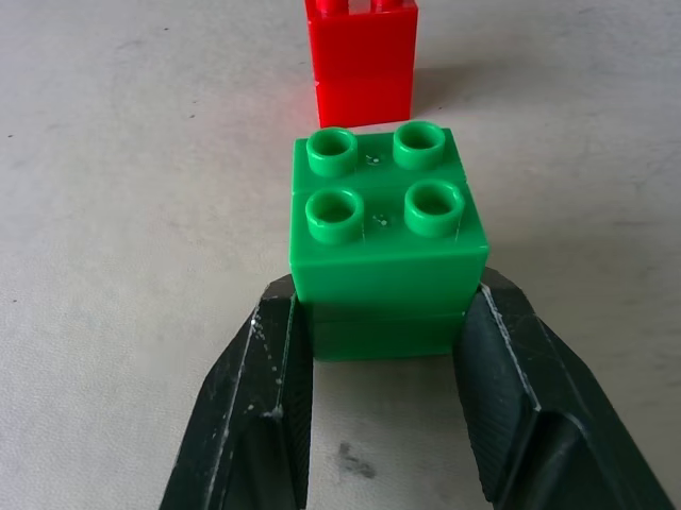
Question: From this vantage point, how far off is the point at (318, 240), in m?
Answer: 0.074

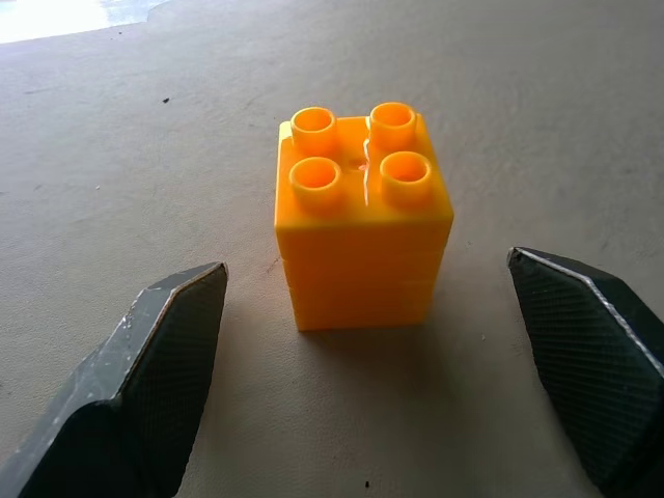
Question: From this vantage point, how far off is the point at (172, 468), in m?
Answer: 0.067

